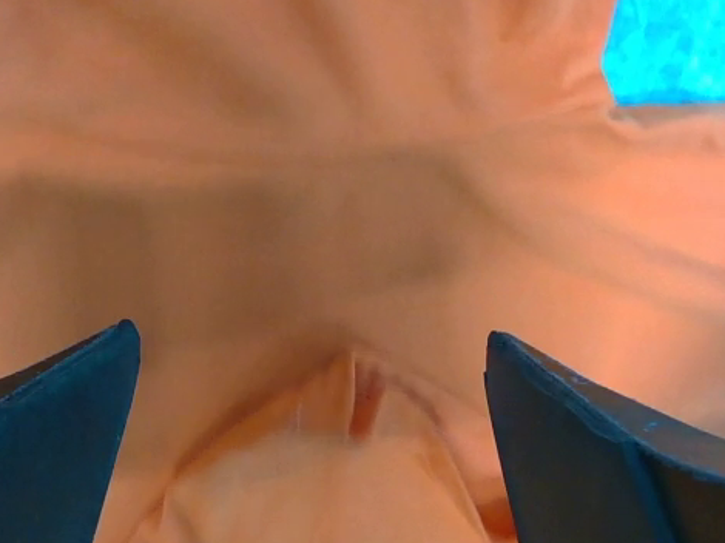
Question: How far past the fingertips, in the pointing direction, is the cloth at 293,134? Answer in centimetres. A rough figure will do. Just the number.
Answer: 5

